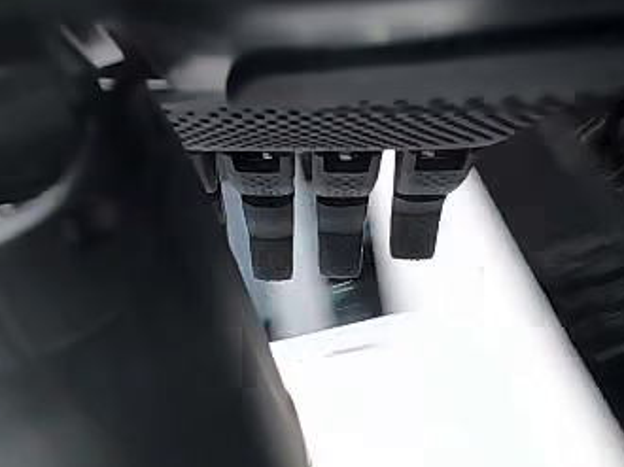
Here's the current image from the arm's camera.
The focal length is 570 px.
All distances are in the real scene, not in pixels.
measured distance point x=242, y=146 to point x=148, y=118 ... 2.5 centimeters.
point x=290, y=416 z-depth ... 7.1 centimeters.
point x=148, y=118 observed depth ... 5.5 centimeters.
